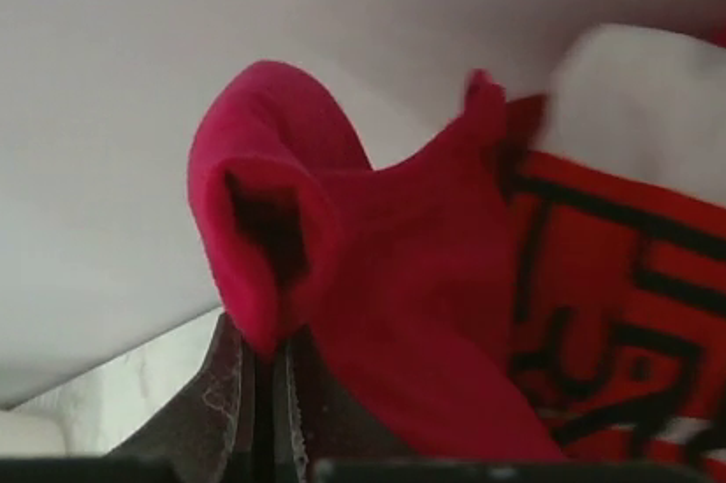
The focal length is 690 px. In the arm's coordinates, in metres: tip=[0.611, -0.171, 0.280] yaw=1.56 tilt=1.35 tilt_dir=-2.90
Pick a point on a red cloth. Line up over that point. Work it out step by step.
Red cloth: at (389, 260)
Where the gripper would land: (378, 349)
Offset right in the image ≈ -0.004 m
Offset up in the image ≈ 0.027 m
Image right, in the arm's axes = (cos(yaw), sin(yaw)) = (cos(1.56), sin(1.56)) = (0.011, 1.000)
Image up, in the arm's axes = (-sin(yaw), cos(yaw)) = (-1.000, 0.011)
Move = offset right × image right + offset up × image up = -0.004 × (0.011, 1.000) + 0.027 × (-1.000, 0.011) = (-0.027, -0.004) m
Goal = tip + move = (0.611, -0.171) + (-0.027, -0.004) = (0.584, -0.175) m
Length of the move = √((-0.027)² + (-0.004)²) = 0.027 m
Already lined up (within 0.02 m)? 0.027 ≥ 0.02, so no
